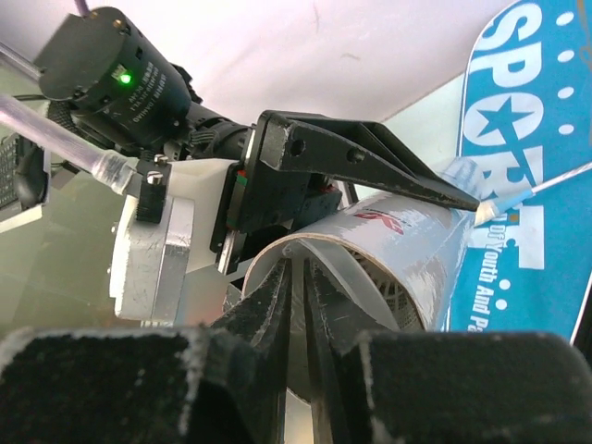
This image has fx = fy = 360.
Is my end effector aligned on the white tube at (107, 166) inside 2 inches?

no

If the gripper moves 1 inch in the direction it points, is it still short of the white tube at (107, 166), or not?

no

